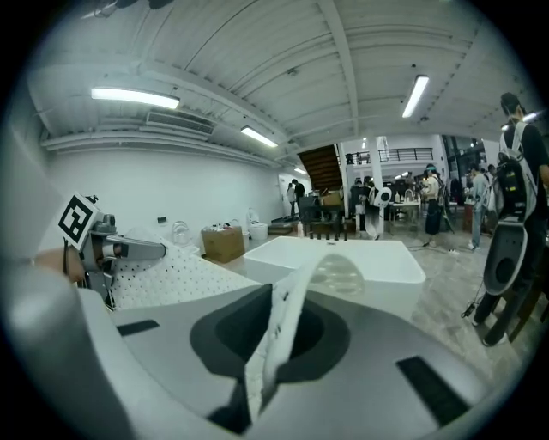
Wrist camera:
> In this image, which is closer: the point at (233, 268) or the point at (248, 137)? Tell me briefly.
the point at (233, 268)
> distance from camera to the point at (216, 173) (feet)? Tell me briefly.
It's roughly 10.6ft from the lens.
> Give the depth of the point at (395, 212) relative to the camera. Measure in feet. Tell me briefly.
9.3ft, roughly.
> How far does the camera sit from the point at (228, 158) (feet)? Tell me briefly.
It's 11.3ft away.
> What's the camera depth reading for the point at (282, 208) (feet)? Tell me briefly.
Roughly 19.3ft from the viewpoint.
